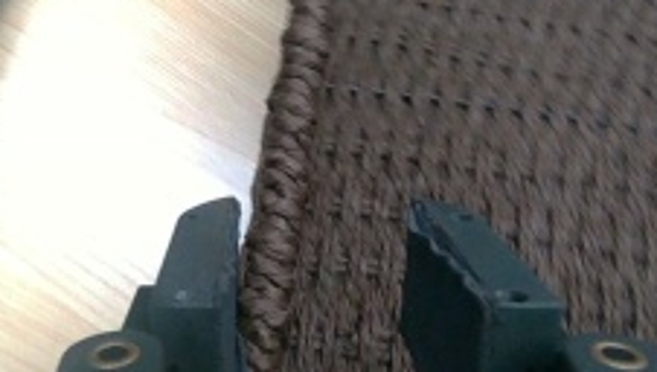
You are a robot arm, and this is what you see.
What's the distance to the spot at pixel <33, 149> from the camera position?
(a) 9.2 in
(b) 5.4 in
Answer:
(a) 9.2 in
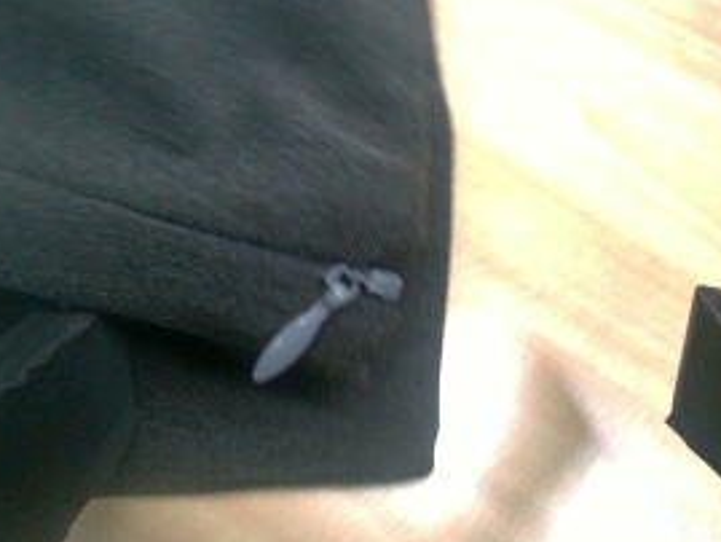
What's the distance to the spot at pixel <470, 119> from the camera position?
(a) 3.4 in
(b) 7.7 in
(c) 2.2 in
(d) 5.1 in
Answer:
(d) 5.1 in
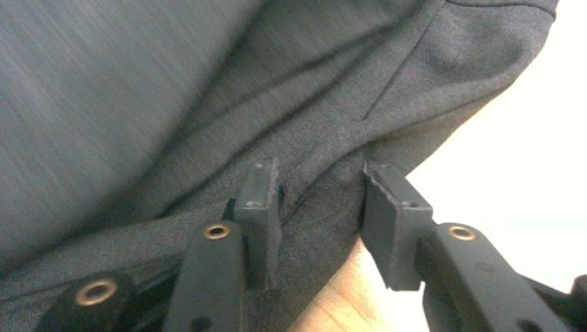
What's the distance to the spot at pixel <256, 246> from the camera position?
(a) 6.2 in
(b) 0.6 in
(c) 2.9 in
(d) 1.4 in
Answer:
(c) 2.9 in
